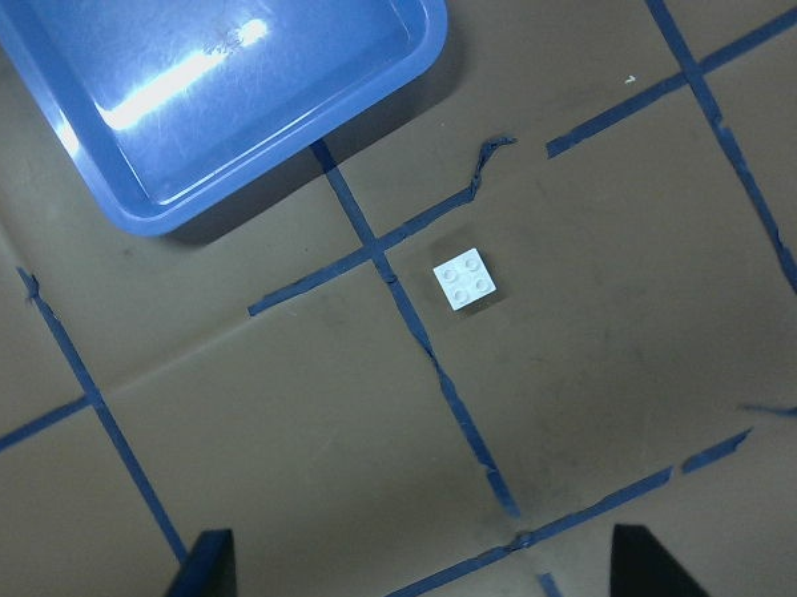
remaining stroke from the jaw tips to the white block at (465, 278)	25.8 cm
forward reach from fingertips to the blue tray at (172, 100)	29.7 cm
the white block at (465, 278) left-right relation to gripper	right
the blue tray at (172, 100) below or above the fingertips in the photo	above
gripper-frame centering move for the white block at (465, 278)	right: 4.8 cm; up: 5.7 cm
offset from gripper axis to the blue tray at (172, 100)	left: 15.5 cm; up: 18.0 cm
